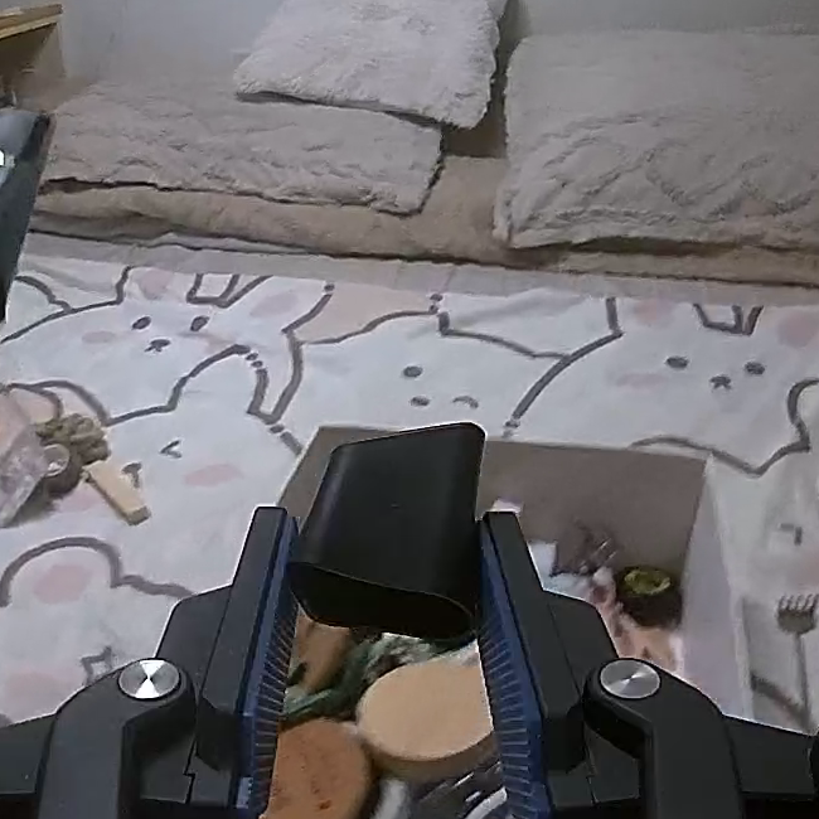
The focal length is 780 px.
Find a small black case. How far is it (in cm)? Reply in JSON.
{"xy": [393, 528], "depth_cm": 11.0}
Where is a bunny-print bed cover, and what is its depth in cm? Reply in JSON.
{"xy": [381, 377], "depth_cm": 76.1}
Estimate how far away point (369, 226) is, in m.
1.021
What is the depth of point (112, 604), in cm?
50.4
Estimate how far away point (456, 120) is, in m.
1.096
